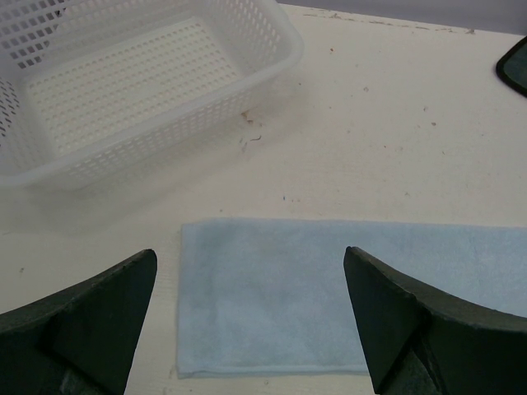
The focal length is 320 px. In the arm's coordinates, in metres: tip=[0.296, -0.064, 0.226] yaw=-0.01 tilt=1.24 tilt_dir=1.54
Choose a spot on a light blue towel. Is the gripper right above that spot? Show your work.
Light blue towel: pixel (264, 304)
Spot straight below the gripper: (248, 300)
Gap right in the picture ≈ 0.018 m
Gap up in the picture ≈ -0.005 m
Picture right, in the arm's axes = (cos(yaw), sin(yaw)) = (cos(-0.01), sin(-0.01)) = (1.000, -0.010)
Picture up, in the arm's axes = (-sin(yaw), cos(yaw)) = (0.010, 1.000)
Move = gap right × picture right + gap up × picture up = 0.018 × (1.000, -0.010) + (-0.005) × (0.010, 1.000) = (0.018, -0.005) m
New position = tip + move = (0.296, -0.064) + (0.018, -0.005) = (0.314, -0.069) m
Distance to move = √(0.018² + (-0.005)²) = 0.019 m
Lined up (within 0.02 m)? 0.019 < 0.02, so yes
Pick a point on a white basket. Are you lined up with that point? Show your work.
White basket: pixel (109, 81)
Spot straight below the gripper: (248, 300)
Gap right in the picture ≈ -0.197 m
Gap up in the picture ≈ 0.286 m
Picture right, in the arm's axes = (cos(yaw), sin(yaw)) = (cos(-0.01), sin(-0.01)) = (1.000, -0.010)
Picture up, in the arm's axes = (-sin(yaw), cos(yaw)) = (0.010, 1.000)
Move = gap right × picture right + gap up × picture up = -0.197 × (1.000, -0.010) + 0.286 × (0.010, 1.000) = (-0.194, 0.288) m
New position = tip + move = (0.296, -0.064) + (-0.194, 0.288) = (0.102, 0.224) m
Distance to move = √((-0.194)² + 0.288²) = 0.347 m
Lined up (within 0.02 m)? 0.347 ≥ 0.02, so no
